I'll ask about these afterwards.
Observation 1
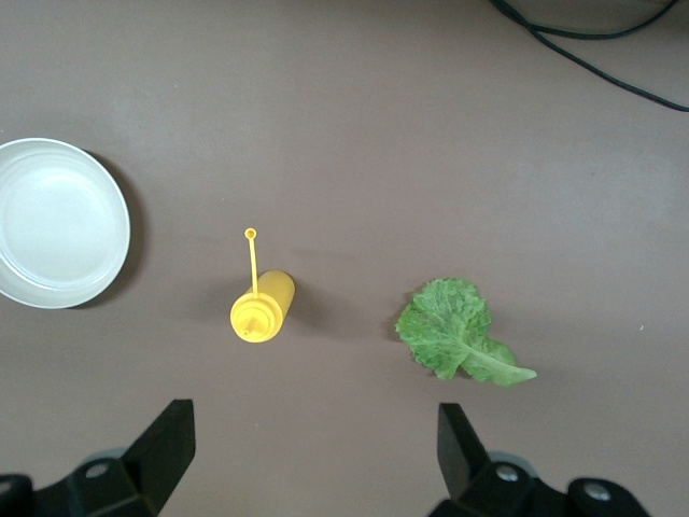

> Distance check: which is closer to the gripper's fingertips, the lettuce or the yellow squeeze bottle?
The yellow squeeze bottle
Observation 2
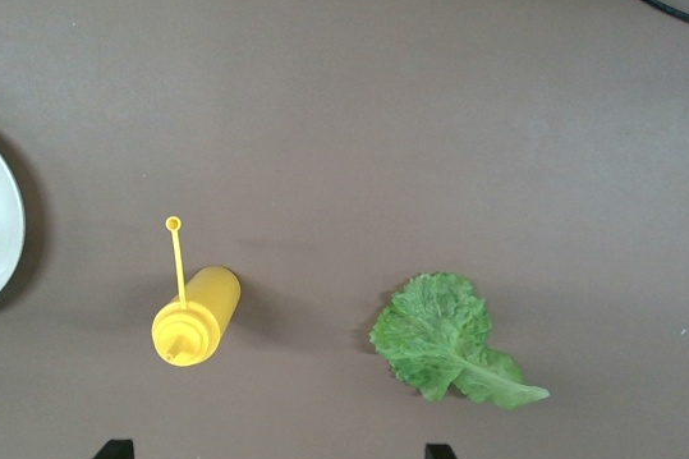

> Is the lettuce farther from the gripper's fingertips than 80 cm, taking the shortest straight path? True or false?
False
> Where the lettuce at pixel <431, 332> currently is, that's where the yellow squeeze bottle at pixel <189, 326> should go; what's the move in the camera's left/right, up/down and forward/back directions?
19.3 cm right, 2.1 cm down and 13.8 cm forward
